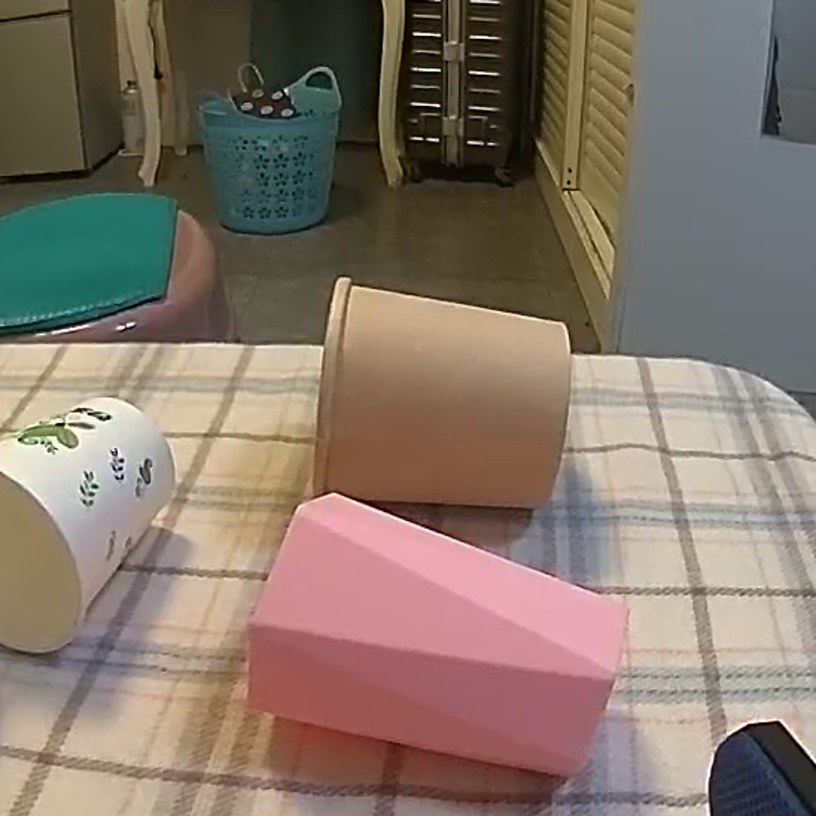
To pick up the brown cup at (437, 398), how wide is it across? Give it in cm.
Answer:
9 centimetres
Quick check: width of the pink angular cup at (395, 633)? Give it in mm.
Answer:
58 millimetres
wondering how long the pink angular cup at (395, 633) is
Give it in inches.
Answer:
4 inches
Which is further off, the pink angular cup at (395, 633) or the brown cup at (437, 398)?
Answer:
The brown cup
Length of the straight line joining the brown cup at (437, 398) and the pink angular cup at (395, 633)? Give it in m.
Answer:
0.11 metres
